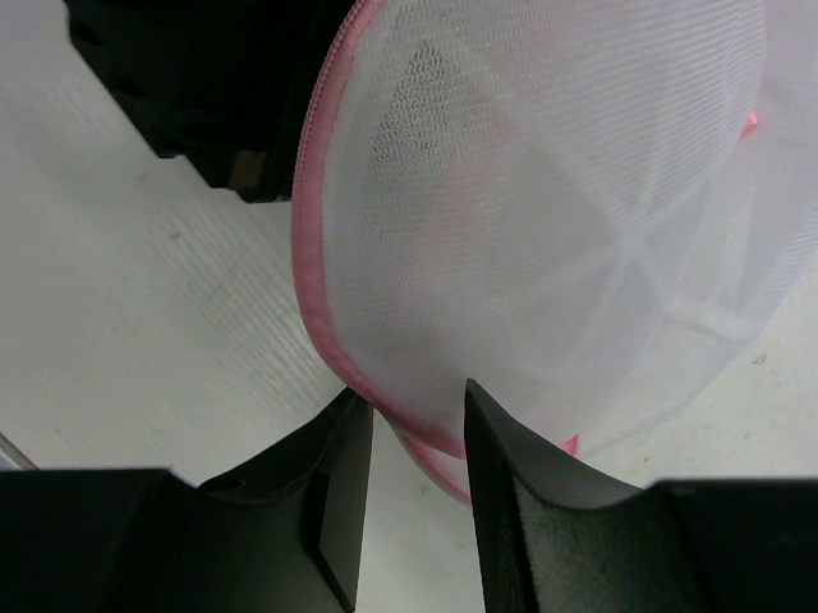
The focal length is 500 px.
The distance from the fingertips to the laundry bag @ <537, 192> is 0.068 metres.
